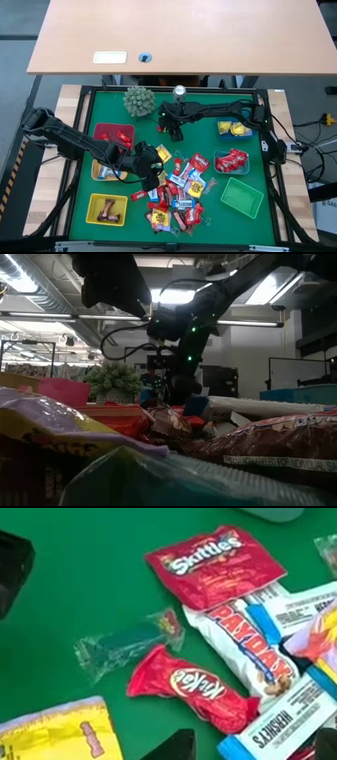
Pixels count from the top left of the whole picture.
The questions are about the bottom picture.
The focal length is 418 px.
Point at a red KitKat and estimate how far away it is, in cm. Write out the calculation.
Pixel: (192, 690)
Edge pixels: (138, 665), (246, 727)
Span in pixels = √((246 − 138)² + (727 − 665)²) = 125 px
Physical span ≈ 7.9 cm
Distance = focal length × physical span ÷ span in pixels = 418 × 7.9 ÷ 125 = 26.4 cm
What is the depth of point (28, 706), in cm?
26.0
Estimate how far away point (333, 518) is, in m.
0.352
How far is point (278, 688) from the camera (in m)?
0.266
